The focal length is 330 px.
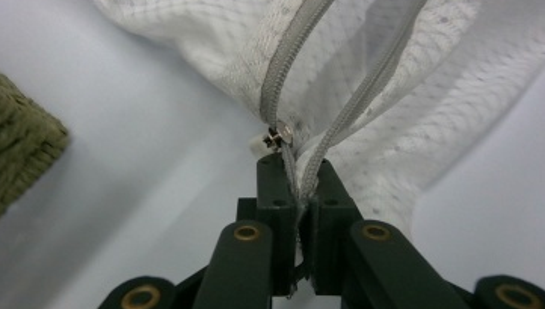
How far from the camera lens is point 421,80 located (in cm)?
13.0

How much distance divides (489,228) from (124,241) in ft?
0.468

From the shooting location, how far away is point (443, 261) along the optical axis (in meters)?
0.124

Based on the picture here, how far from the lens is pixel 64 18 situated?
0.531ft

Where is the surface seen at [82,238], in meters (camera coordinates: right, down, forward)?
(-0.074, 0.033, 0.125)

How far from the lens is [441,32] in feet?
0.417

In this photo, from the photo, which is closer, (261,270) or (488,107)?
(261,270)

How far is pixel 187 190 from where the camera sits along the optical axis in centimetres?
13.3

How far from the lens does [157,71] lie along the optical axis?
153mm

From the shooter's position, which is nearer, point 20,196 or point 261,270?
point 261,270

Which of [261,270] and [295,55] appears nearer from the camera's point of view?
[261,270]

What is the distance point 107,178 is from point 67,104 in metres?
0.043

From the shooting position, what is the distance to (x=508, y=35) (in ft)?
0.529

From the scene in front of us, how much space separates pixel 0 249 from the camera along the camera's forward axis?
12.2cm

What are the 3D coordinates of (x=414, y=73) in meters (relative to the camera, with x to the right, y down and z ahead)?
(0.053, -0.030, 0.123)

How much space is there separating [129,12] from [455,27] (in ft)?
0.450

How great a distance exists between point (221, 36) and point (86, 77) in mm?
74
